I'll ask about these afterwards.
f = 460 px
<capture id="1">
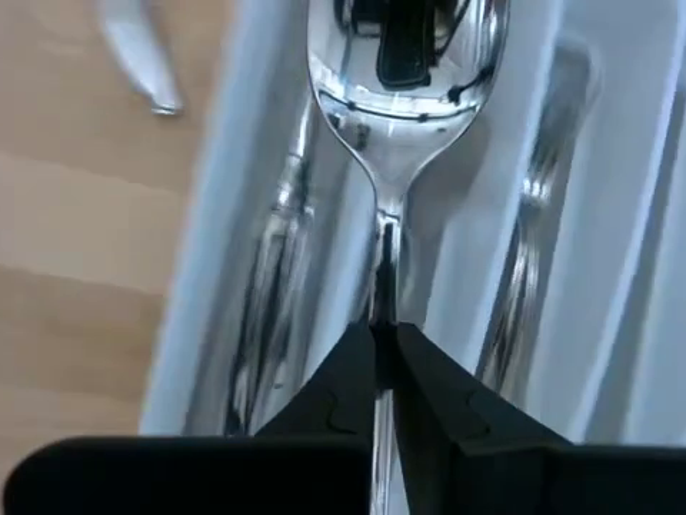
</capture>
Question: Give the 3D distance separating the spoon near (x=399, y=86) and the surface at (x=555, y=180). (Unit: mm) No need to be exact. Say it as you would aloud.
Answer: one hundred sixty-three millimetres

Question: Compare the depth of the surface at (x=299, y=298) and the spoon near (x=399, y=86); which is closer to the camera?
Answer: the spoon near (x=399, y=86)

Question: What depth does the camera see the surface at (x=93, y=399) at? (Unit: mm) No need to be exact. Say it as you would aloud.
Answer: one hundred ninety-nine millimetres

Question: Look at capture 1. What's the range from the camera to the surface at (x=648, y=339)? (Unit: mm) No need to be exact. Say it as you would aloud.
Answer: two hundred thirty-one millimetres

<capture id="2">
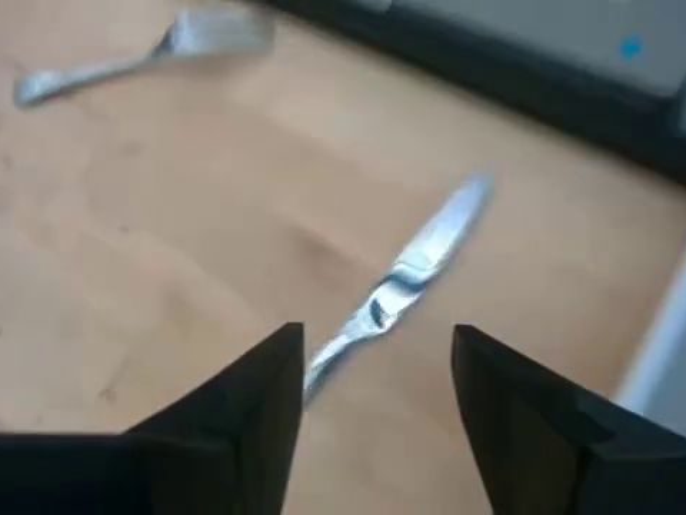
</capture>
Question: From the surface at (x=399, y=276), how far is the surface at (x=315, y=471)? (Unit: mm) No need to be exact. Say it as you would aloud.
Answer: one hundred five millimetres

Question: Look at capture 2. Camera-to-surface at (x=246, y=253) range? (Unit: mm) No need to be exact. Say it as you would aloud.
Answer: two hundred fifty-nine millimetres

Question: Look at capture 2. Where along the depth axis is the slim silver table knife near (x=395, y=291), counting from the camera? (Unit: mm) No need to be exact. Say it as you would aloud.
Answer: two hundred thirty-eight millimetres

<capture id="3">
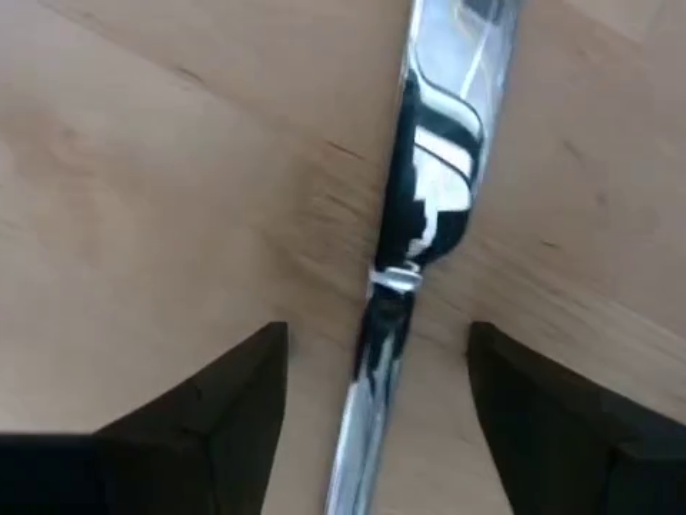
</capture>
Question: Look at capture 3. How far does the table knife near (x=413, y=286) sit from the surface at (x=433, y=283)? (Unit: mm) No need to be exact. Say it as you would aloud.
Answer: four millimetres

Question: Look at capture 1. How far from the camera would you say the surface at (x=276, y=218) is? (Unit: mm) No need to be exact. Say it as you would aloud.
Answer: one hundred ninety-six millimetres

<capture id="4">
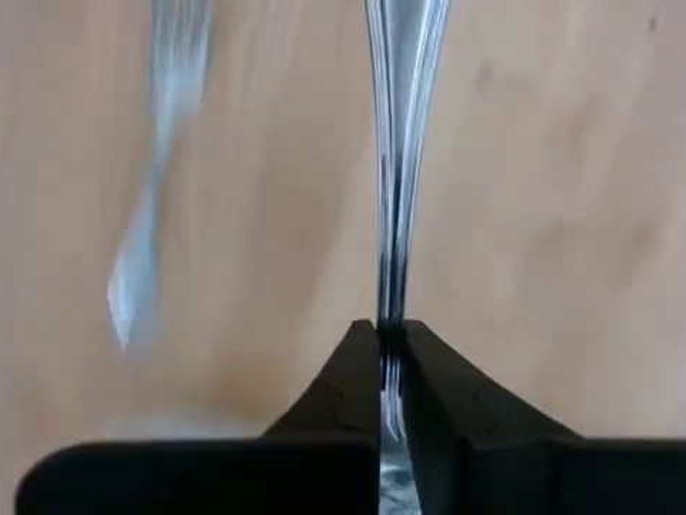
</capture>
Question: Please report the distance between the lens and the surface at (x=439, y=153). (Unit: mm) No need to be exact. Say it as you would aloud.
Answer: two hundred thirty-nine millimetres

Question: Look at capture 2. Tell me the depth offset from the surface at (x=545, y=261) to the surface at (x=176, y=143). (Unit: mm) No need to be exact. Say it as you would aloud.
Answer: fifty-seven millimetres

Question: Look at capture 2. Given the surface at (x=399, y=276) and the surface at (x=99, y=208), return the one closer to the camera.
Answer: the surface at (x=399, y=276)

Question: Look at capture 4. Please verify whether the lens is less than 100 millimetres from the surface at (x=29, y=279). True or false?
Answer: false

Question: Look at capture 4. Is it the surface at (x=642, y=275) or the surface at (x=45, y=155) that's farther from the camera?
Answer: the surface at (x=642, y=275)

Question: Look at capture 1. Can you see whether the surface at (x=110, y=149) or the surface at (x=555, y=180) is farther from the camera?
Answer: the surface at (x=555, y=180)

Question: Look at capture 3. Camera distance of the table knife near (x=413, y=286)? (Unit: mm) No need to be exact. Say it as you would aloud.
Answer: eighty-seven millimetres

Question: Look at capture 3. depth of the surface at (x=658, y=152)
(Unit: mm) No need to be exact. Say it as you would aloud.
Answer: seventy-nine millimetres

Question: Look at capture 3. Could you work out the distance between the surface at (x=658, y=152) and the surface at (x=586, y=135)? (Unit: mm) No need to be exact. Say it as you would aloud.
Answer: thirteen millimetres

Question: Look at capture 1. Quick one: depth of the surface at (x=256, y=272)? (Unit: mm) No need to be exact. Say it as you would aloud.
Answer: one hundred ninety-six millimetres

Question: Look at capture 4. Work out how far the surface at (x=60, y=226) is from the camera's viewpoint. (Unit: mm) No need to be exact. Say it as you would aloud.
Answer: two hundred eighteen millimetres

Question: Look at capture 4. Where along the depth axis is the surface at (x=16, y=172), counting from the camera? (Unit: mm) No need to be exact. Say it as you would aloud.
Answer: two hundred eleven millimetres

